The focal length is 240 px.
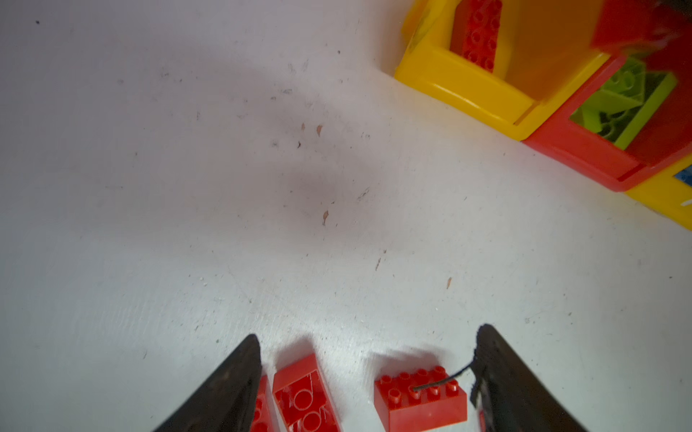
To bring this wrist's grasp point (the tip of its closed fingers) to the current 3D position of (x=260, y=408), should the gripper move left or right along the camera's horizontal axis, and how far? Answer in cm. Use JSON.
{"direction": "left", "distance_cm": 5.6}

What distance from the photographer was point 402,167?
205 millimetres

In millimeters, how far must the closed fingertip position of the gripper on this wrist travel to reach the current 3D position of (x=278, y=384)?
98

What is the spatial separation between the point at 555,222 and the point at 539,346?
0.381 feet

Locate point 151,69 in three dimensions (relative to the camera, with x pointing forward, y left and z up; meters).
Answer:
(0.163, 0.132, 0.090)

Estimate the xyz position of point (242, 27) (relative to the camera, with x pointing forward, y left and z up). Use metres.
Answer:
(0.177, 0.077, 0.126)

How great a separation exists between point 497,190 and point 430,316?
12.6 cm

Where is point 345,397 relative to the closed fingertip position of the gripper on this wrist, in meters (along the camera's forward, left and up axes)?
(0.095, 0.001, -0.086)

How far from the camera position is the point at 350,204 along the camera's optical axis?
0.636 ft

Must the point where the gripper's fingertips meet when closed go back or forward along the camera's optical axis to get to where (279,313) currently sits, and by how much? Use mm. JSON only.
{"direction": "forward", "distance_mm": 85}

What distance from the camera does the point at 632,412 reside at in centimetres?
26.7

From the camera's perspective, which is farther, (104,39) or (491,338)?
(104,39)

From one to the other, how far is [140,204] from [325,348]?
0.527ft

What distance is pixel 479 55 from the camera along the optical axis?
0.194m

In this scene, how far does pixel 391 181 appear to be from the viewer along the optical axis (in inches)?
7.97

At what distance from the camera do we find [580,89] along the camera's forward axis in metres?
0.169

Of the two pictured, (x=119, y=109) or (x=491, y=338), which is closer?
(x=491, y=338)

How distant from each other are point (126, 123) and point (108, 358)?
143mm

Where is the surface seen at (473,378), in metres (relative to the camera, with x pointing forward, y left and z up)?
(0.218, -0.113, -0.141)

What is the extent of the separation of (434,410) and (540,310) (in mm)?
149

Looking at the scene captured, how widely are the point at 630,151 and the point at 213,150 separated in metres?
0.357

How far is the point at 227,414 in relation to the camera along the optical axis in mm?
71

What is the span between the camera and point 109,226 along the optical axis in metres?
0.156

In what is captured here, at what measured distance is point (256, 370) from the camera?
0.090 meters

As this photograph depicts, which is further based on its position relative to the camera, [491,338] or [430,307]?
[430,307]
